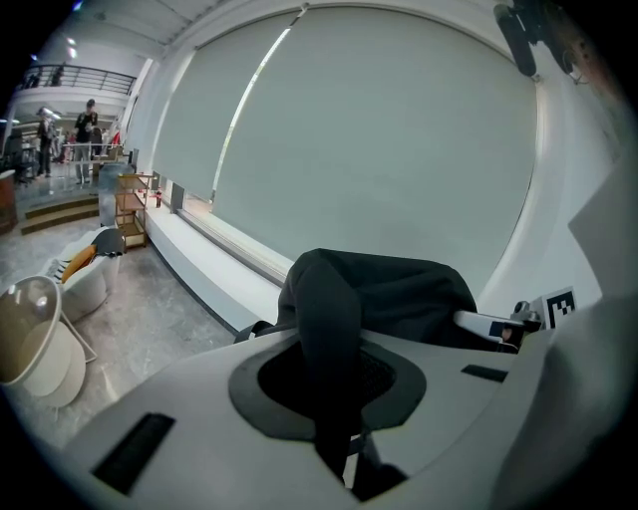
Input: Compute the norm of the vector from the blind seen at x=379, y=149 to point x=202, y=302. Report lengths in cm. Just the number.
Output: 152.7
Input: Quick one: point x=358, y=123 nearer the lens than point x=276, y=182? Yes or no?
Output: Yes.
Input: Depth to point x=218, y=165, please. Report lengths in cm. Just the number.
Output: 85.3
